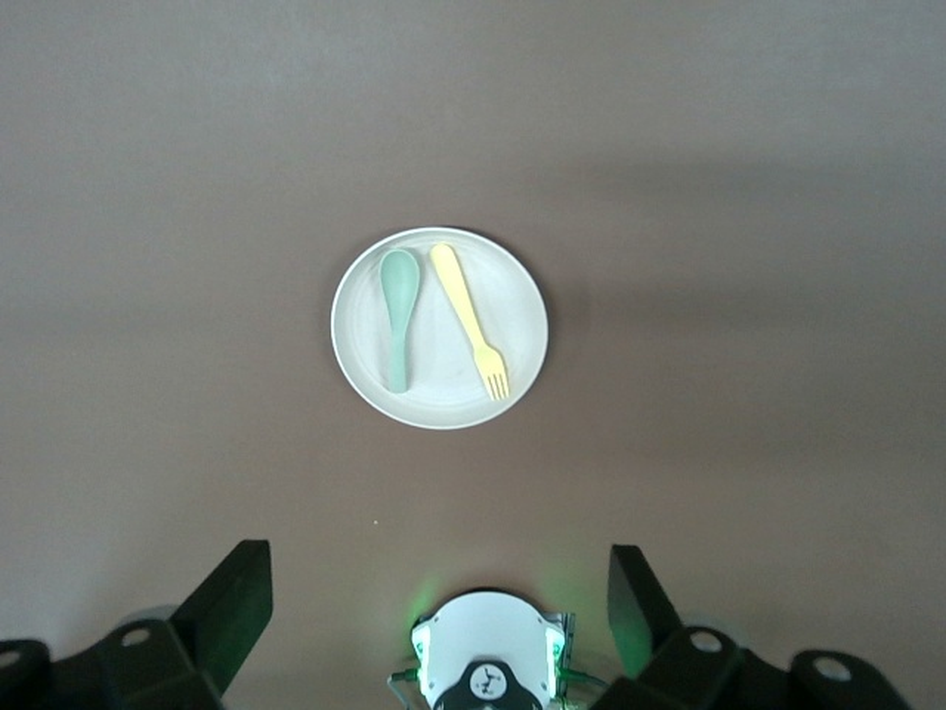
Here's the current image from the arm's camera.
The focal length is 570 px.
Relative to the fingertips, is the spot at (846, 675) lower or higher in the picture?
lower
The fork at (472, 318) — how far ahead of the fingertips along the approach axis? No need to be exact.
approx. 38 cm
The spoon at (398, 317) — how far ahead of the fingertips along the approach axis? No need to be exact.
approx. 38 cm
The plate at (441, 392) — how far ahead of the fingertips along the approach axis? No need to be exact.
approx. 41 cm
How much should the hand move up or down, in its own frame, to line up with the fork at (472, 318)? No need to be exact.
up by 7 cm
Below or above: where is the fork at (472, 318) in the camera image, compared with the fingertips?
above
